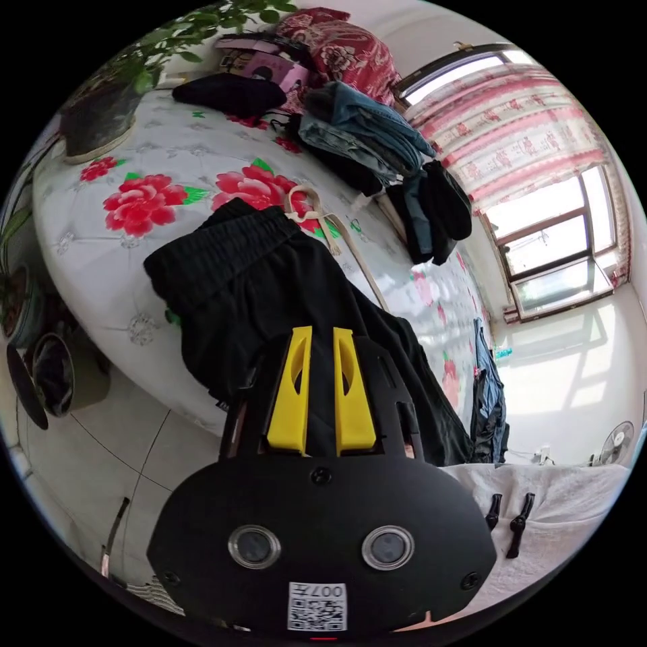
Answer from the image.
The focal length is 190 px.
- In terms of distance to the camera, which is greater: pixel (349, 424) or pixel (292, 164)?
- Pixel (292, 164)
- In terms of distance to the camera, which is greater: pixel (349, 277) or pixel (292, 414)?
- Pixel (349, 277)
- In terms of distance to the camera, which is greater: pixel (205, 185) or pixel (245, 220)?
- Pixel (205, 185)
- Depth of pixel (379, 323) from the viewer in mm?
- Roughly 295 mm
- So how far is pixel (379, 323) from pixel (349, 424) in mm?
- Roughly 246 mm
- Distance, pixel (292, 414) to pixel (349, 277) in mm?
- Roughly 284 mm
